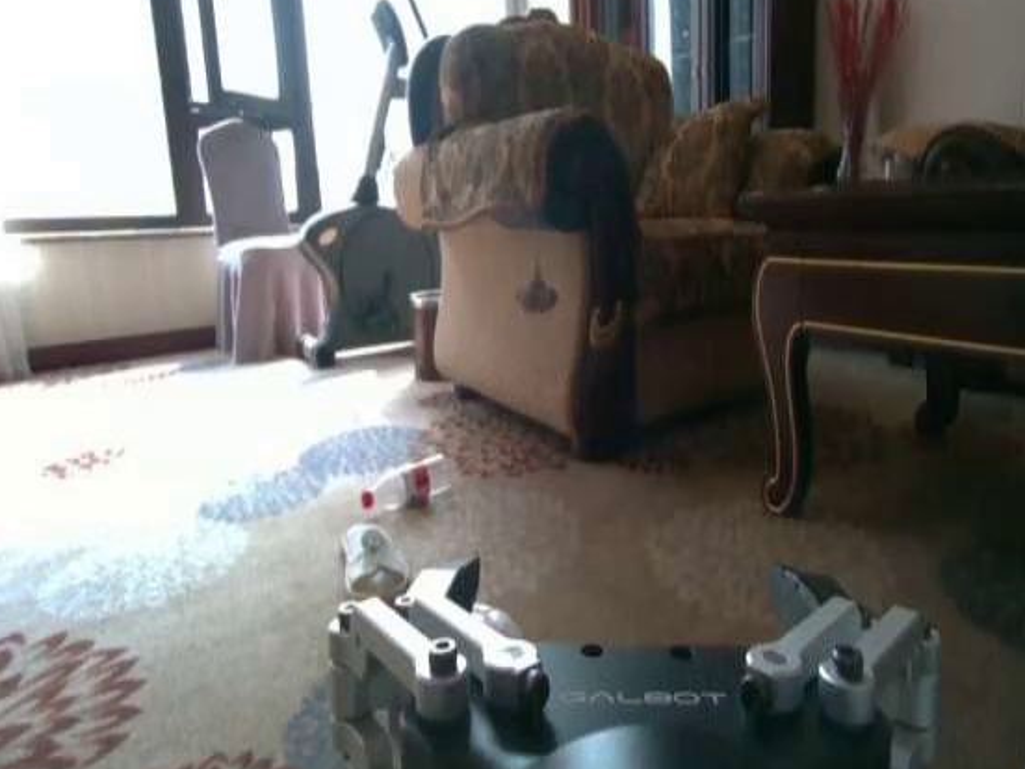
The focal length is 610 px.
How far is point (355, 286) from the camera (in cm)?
284.6
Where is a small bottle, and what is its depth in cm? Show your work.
Location: (409, 485)
Edge pixels: (360, 502), (449, 474)
Apparent size = √((449 − 360)² + (502 − 474)²) = 93 px
Physical size ≈ 22.8 cm
Distance = focal length × physical size / apparent size = 610 × 22.8 / 93 = 149.5 cm
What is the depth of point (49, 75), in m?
2.85
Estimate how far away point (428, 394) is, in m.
2.20
